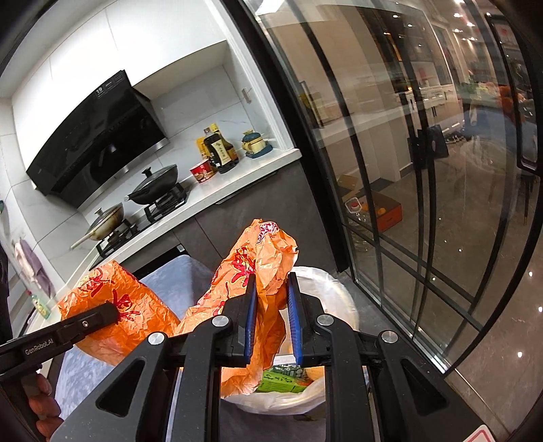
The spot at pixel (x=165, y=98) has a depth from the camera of 1046 mm.
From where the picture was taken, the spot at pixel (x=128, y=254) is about 796 mm away.
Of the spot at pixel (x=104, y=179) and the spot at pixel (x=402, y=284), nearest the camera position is the spot at pixel (x=402, y=284).
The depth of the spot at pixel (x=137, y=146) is 1039 mm.
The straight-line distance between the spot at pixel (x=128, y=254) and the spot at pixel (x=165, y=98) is 991 mm.
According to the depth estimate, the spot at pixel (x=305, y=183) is 931 mm from the camera.
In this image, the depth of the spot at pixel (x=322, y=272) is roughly 342 mm.
